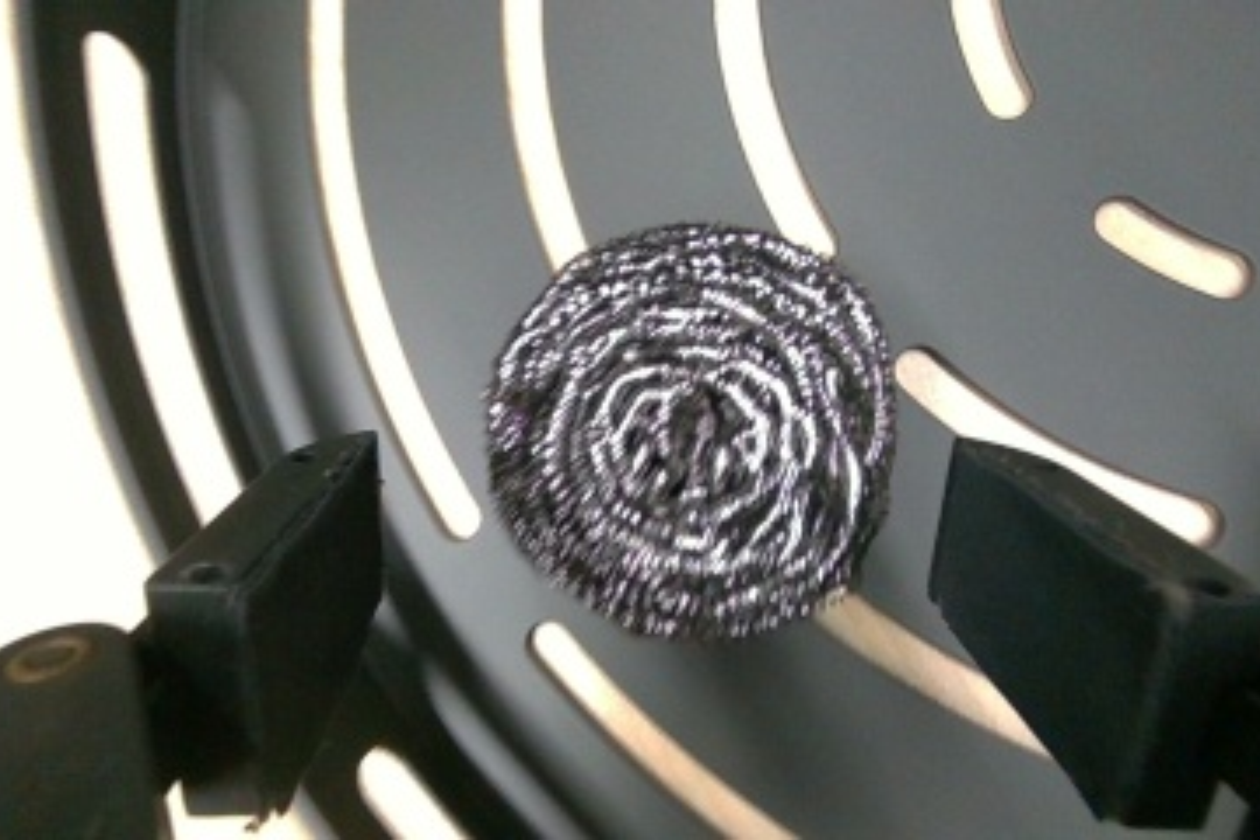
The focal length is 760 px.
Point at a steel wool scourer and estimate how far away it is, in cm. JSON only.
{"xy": [694, 428], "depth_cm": 9.8}
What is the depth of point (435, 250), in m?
0.146
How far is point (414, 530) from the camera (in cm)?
14.5
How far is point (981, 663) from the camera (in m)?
0.088
